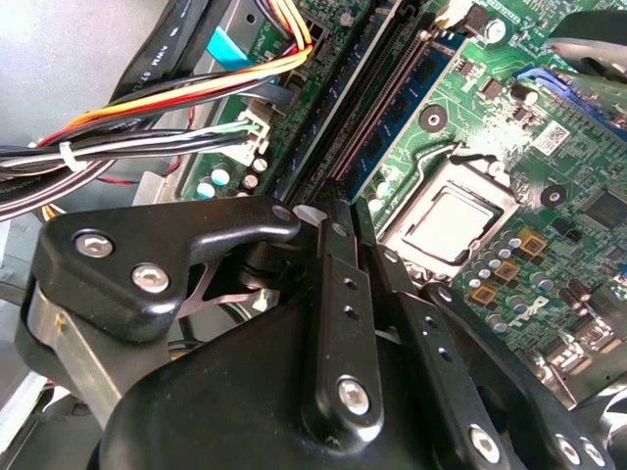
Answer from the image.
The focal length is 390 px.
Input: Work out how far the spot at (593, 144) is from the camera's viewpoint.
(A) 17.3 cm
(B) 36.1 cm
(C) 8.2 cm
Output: A
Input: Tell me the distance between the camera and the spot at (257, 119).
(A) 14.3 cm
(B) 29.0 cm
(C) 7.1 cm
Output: A
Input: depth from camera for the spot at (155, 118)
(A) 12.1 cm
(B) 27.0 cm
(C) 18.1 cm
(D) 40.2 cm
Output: A
